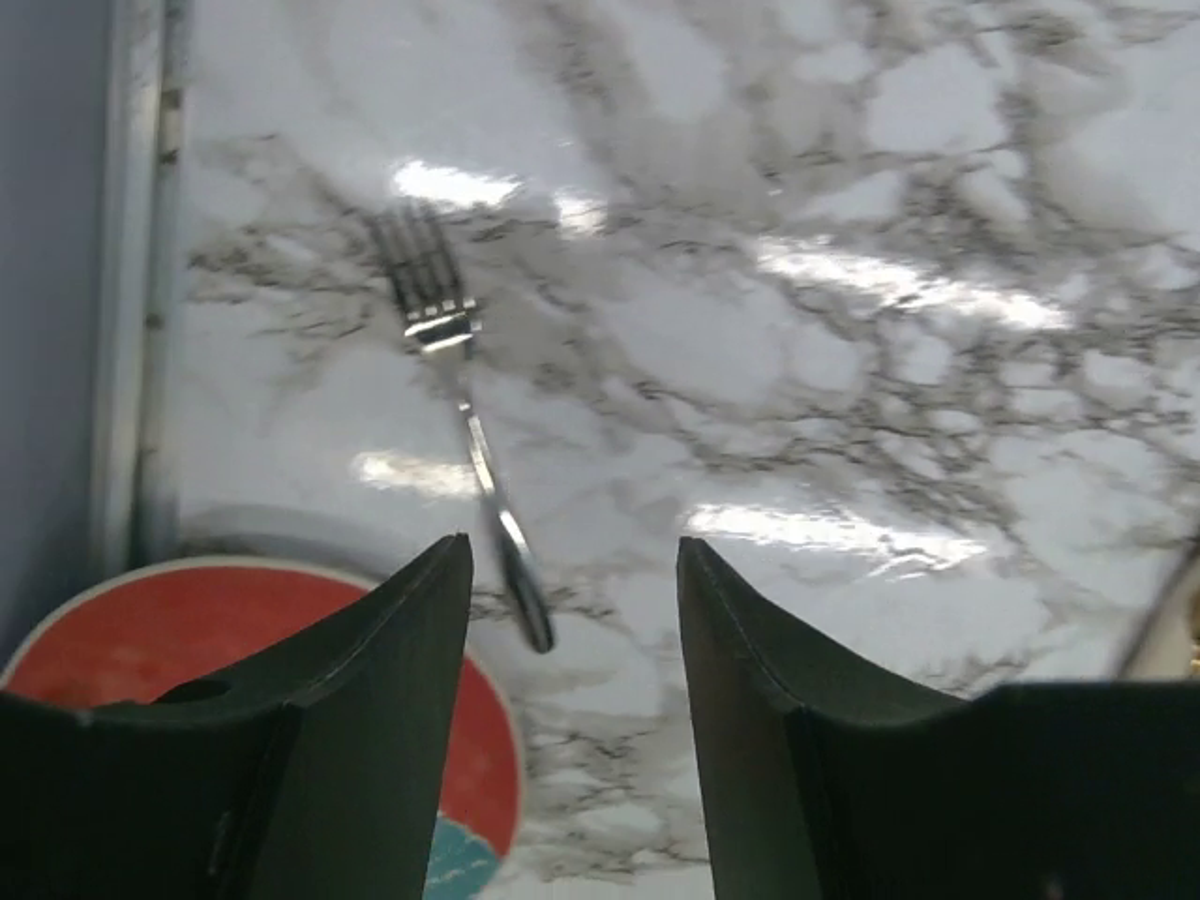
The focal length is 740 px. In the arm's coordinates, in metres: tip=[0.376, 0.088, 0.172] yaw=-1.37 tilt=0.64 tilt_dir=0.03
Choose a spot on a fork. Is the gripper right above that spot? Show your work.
Fork: pixel (439, 314)
Where the gripper would land: (540, 413)
Gap right in the picture ≈ -0.038 m
Gap up in the picture ≈ 0.040 m
Picture right, in the arm's axes = (cos(yaw), sin(yaw)) = (cos(-1.37), sin(-1.37)) = (0.199, -0.980)
Picture up, in the arm's axes = (-sin(yaw), cos(yaw)) = (0.980, 0.199)
Move = gap right · picture right + gap up · picture up = -0.038 · (0.199, -0.980) + 0.040 · (0.980, 0.199) = (0.032, 0.045) m
New position = tip + move = (0.376, 0.088) + (0.032, 0.045) = (0.408, 0.133) m
Distance to move = √(0.032² + 0.045²) = 0.055 m
Lined up (within 0.02 m)? 0.055 ≥ 0.02, so no
